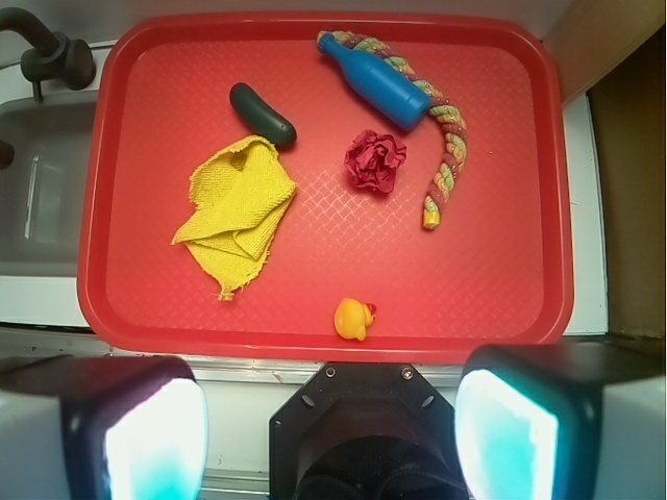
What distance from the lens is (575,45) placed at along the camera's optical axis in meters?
0.26

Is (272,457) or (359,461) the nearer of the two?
(359,461)

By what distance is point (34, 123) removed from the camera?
32.0 cm

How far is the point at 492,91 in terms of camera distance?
0.30 meters

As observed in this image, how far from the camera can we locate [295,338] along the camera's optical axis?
11.18 inches

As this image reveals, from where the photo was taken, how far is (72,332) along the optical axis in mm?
301

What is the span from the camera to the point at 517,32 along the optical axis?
289 millimetres

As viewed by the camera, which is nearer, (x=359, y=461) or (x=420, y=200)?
(x=359, y=461)

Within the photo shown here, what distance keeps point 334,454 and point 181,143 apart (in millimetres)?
278

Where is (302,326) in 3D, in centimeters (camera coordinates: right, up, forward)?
(-1.2, -6.0, 28.9)

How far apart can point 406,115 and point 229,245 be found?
0.18 metres

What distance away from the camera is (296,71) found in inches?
12.14

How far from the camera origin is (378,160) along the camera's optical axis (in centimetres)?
26.2

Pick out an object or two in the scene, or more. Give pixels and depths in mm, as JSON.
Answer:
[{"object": "yellow duck", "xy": [354, 318], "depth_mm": 265}]

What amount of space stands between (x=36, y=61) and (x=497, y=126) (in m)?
0.42

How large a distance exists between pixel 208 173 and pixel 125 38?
0.567ft

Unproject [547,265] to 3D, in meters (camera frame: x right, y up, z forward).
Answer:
(0.194, -0.008, 0.281)

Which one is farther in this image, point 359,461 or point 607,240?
point 607,240
